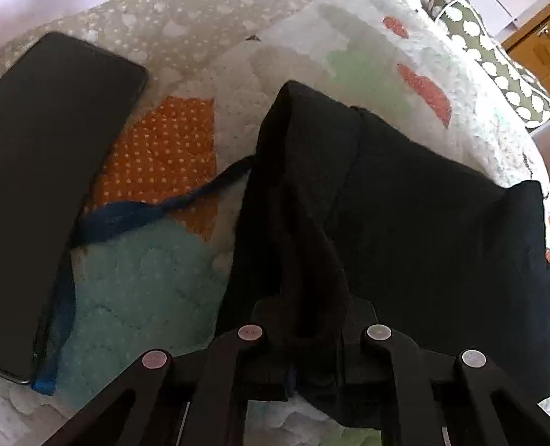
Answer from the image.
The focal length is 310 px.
Query: What's the z-distance of the patterned quilt at column 193, row 22 from the camera?
1) 179 millimeters
2) 1369 millimeters
3) 695 millimeters
4) 352 millimeters
Result: 1)
Query: Which one is less deep in the scene, the blue strap at column 138, row 213 or the black pants at column 414, row 213?
1) the blue strap
2) the black pants
Result: 1)
Query: Give me the depth of pixel column 125, row 337.
1) 98 millimeters
2) 64 millimeters
Result: 1)
Query: delta depth pixel column 509, row 170 vs pixel column 85, row 265?
1) 252 millimeters
2) 155 millimeters
3) 410 millimeters
4) 95 millimeters
Result: 1)
Query: Camera-to-pixel column 253, row 372 range?
1) 47 millimeters
2) 72 millimeters
Result: 2)
Query: I'm checking: pixel column 452, row 253 further than 100 millimeters from the camera?
1) Yes
2) No
Result: 1)
Query: Who is nearer to the camera, pixel column 299, row 400 or pixel column 345, row 381?
1) pixel column 345, row 381
2) pixel column 299, row 400
Result: 1)
Query: So how far is the black pants at column 414, row 213 from the blue strap at column 138, row 213?
1) 488 millimeters
2) 266 millimeters
3) 145 millimeters
4) 895 millimeters
Result: 3)
